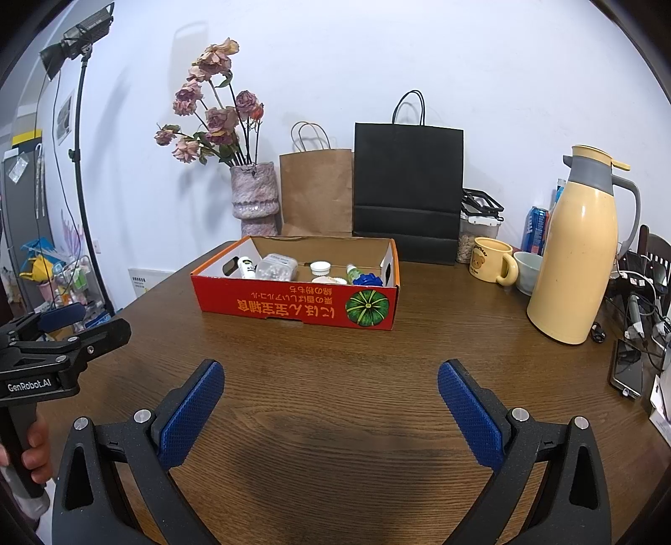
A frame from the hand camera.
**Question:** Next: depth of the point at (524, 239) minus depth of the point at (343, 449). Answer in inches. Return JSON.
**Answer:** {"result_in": 15.1}

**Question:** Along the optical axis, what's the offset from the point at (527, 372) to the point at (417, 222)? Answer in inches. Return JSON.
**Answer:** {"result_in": 11.8}

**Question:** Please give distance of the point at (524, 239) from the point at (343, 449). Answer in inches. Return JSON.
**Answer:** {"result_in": 28.4}

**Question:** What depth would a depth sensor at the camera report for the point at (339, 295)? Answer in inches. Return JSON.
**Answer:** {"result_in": 13.4}

